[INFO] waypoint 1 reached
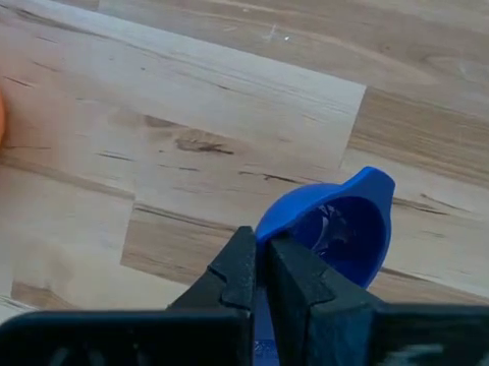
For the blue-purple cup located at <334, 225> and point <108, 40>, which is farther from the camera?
Point <108, 40>.

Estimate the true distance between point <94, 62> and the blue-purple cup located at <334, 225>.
0.147 m.

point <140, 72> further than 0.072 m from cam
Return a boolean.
True

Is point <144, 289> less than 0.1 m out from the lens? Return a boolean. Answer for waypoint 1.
False

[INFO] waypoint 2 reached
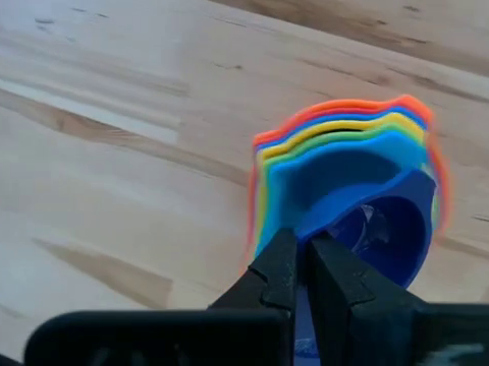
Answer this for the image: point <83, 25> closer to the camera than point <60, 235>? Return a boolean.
True

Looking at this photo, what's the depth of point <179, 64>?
0.202 m.

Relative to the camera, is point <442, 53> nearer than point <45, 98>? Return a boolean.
True

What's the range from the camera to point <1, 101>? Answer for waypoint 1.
0.176 m.

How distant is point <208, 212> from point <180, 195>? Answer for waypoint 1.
0.018 m.

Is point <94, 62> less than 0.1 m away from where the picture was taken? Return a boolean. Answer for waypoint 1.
False

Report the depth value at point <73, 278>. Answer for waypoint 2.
0.263 m.

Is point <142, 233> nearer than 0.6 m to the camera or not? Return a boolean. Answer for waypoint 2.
True

